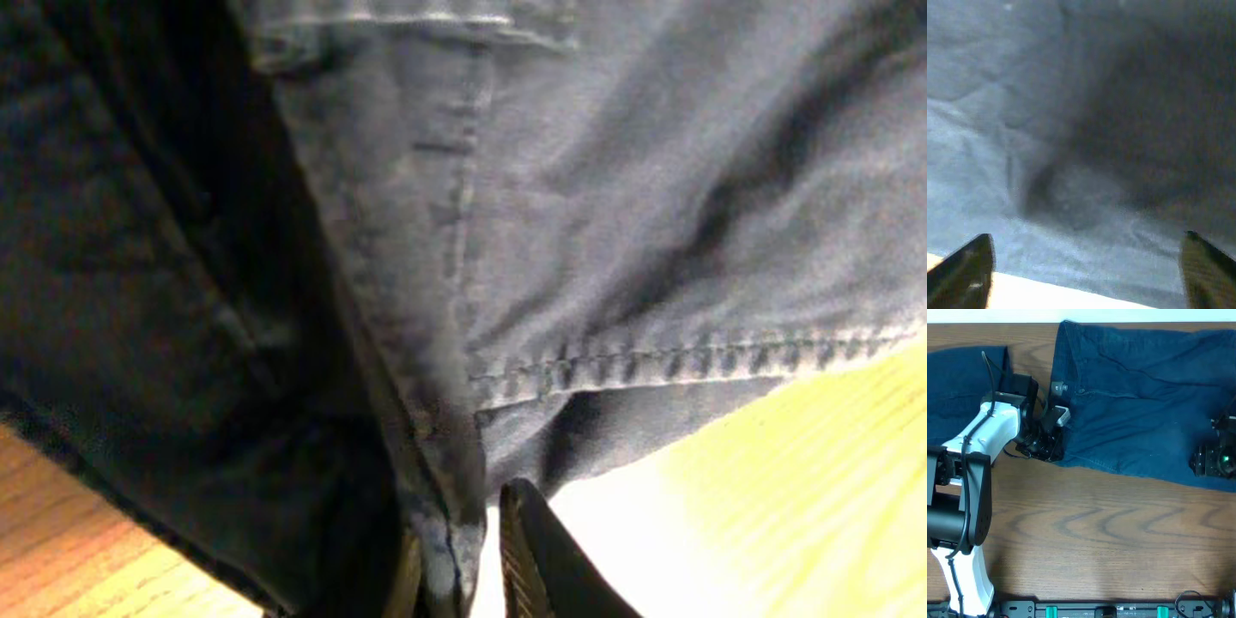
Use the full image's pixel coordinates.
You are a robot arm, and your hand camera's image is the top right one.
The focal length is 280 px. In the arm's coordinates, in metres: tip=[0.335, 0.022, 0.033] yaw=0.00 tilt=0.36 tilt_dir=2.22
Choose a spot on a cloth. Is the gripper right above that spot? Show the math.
Cloth: at (1096, 129)
Going straight down, the gripper lands at: (1104, 212)
Gap right in the picture ≈ -0.005 m
Gap up in the picture ≈ 0.041 m
Picture right, in the arm's axes = (cos(yaw), sin(yaw)) = (cos(0.00), sin(0.00)) = (1.000, 0.000)
Picture up, in the arm's axes = (-sin(yaw), cos(yaw)) = (0.000, 1.000)
Move = gap right · picture right + gap up · picture up = -0.005 · (1.000, 0.000) + 0.041 · (0.000, 1.000) = (-0.005, 0.041) m
Goal = tip + move = (0.335, 0.022) + (-0.005, 0.041) = (0.330, 0.063) m
Length of the move = √((-0.005)² + 0.041²) = 0.041 m
Lined up (within 0.02 m)? 0.041 ≥ 0.02, so no
